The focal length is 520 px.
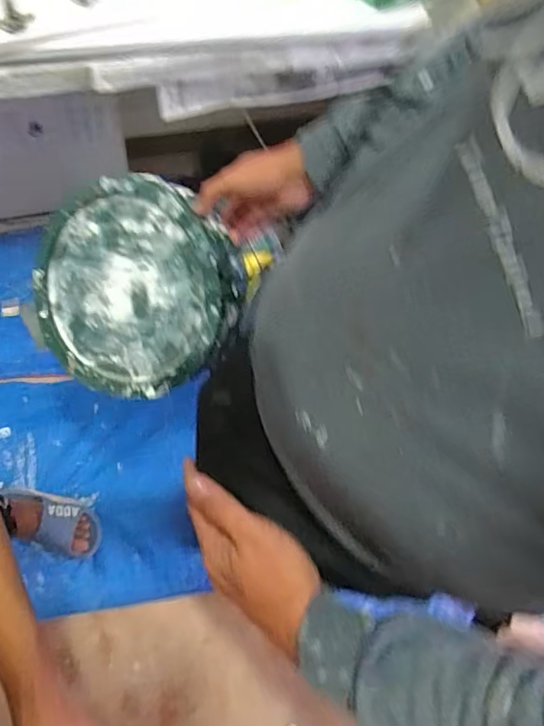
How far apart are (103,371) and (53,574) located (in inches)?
28.74

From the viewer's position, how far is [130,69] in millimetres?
753

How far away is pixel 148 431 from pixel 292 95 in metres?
0.88

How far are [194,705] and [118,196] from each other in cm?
63.6

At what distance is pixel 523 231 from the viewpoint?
0.760 ft

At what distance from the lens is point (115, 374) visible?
735 millimetres

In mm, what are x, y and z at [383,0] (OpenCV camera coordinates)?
(176, -598, 817)

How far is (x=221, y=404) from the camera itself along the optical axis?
474 millimetres

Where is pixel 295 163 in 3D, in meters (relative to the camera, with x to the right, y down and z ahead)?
(0.021, -0.227, 0.566)

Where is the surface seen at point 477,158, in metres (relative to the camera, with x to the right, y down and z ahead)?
(0.092, -0.097, 0.247)

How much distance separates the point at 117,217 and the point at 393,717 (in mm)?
601

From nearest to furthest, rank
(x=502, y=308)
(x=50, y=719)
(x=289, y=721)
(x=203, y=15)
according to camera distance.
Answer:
(x=502, y=308)
(x=50, y=719)
(x=289, y=721)
(x=203, y=15)

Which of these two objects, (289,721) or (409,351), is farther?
(289,721)

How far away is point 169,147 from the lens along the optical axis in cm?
163.6

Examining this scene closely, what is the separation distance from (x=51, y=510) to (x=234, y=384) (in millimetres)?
961

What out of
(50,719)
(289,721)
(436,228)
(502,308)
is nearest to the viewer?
(502,308)

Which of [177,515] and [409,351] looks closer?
[409,351]

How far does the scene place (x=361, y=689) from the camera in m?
0.35

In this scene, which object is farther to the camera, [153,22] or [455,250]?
[153,22]

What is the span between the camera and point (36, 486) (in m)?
1.30

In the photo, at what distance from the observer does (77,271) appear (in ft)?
2.36

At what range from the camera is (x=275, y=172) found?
57.9 cm

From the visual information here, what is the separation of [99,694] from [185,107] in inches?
34.48
